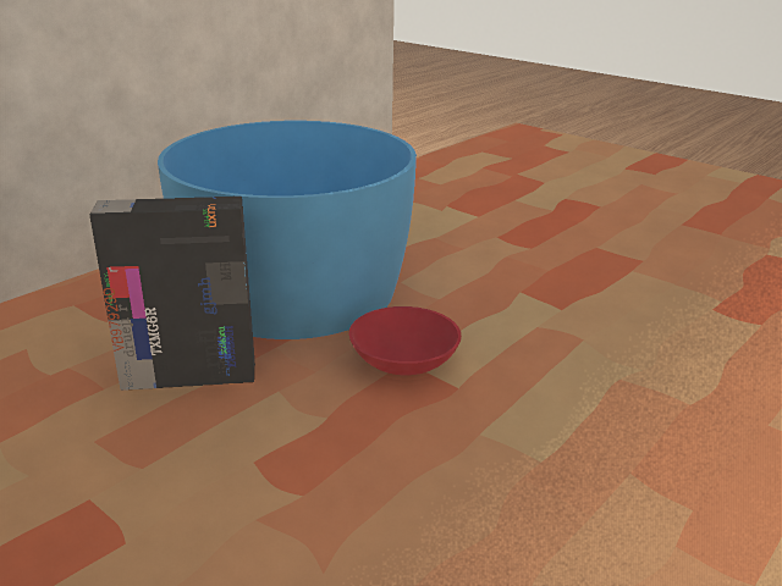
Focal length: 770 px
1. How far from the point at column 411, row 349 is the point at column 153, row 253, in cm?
24.4
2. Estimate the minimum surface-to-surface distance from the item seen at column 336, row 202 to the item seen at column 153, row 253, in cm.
2.6
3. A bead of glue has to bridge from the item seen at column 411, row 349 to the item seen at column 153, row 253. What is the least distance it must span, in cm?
8.3
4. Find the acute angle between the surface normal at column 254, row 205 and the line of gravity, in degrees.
89
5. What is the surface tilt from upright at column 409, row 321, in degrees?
34
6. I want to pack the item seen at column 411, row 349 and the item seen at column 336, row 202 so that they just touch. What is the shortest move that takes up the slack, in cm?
1.8
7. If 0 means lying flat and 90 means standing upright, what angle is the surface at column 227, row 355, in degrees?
90
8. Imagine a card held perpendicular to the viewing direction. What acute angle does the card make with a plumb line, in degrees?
27
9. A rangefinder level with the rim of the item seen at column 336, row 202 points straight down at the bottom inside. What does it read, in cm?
14.2
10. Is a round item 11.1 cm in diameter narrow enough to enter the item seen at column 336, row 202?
yep
